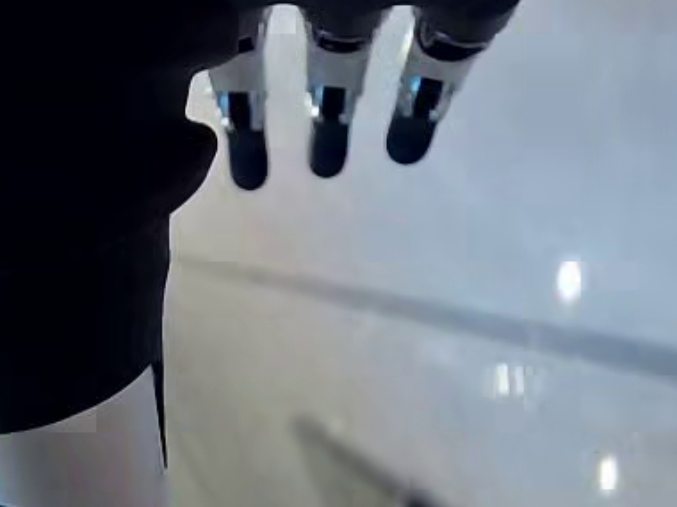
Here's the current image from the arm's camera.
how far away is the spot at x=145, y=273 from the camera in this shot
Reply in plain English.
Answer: The distance from the camera to the spot at x=145, y=273 comes out to 0.072 metres.
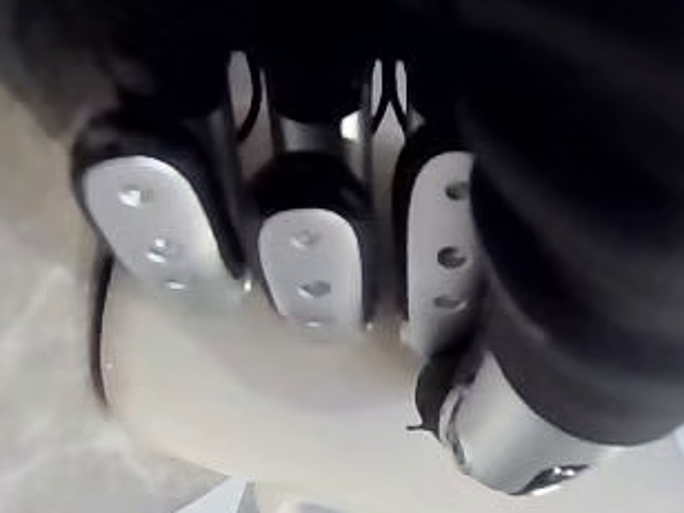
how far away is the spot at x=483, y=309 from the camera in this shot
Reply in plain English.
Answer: The distance from the camera to the spot at x=483, y=309 comes out to 0.096 metres.
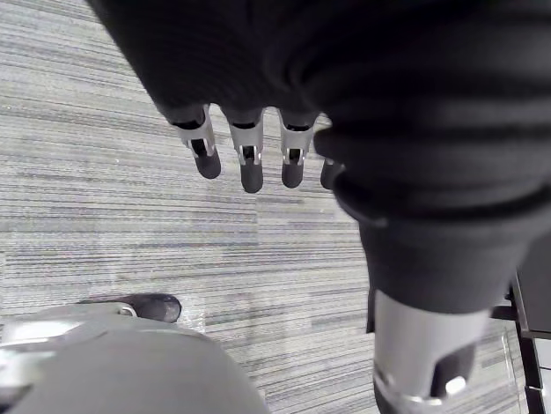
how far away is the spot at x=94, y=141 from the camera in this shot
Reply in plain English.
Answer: The distance from the camera to the spot at x=94, y=141 comes out to 0.519 metres.
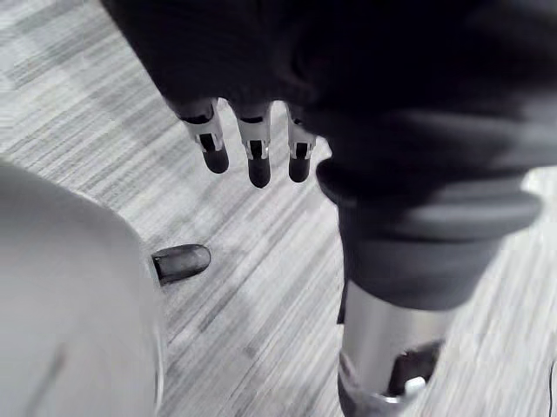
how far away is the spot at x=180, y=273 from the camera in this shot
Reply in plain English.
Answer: The distance from the camera to the spot at x=180, y=273 comes out to 0.520 metres.
